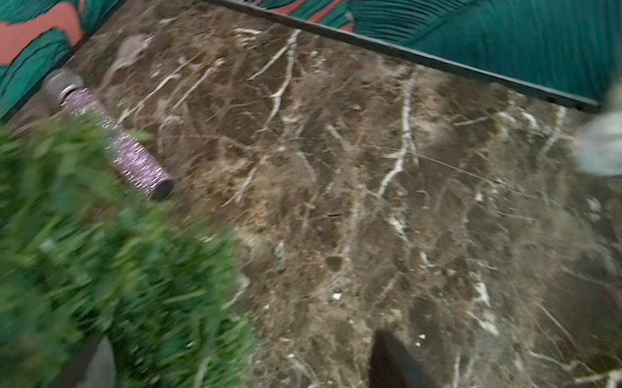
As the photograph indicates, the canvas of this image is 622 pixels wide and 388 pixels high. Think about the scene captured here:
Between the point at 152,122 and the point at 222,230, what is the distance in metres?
0.176

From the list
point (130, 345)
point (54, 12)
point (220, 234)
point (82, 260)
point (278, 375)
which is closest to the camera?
point (82, 260)

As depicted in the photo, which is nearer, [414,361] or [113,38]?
[414,361]

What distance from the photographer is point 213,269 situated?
0.212 m

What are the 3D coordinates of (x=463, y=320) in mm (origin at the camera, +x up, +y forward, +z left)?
(-102, 452, -132)

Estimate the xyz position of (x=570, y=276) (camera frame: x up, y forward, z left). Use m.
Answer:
(-0.066, 0.477, -0.236)

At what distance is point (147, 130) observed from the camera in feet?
1.763

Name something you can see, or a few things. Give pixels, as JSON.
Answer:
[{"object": "string light", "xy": [613, 141]}]

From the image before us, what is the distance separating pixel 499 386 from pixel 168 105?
17.63 inches

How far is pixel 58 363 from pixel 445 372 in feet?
1.114

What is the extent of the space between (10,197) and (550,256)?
479 mm

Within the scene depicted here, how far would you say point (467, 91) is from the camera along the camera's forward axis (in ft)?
1.913

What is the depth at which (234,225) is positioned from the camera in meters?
0.485

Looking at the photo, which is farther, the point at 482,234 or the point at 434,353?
the point at 482,234

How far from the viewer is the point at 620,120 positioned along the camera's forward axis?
0.571 metres

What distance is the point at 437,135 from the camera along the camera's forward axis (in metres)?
0.550

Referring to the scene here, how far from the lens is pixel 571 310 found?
46.2 cm

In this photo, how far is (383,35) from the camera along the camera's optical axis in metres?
0.669
